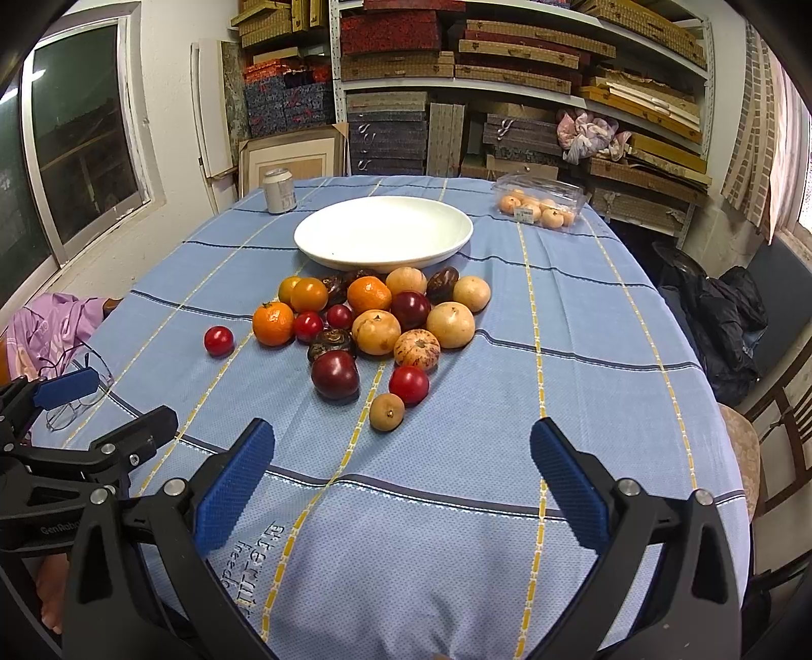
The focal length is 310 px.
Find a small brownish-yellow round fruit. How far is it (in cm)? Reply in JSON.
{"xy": [387, 408], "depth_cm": 22.3}
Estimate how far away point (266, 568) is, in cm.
14.7
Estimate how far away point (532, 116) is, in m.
1.11
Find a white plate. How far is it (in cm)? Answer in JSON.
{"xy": [384, 234], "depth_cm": 46.8}
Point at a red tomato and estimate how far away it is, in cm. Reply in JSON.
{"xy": [410, 381], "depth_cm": 24.2}
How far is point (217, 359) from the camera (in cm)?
29.4
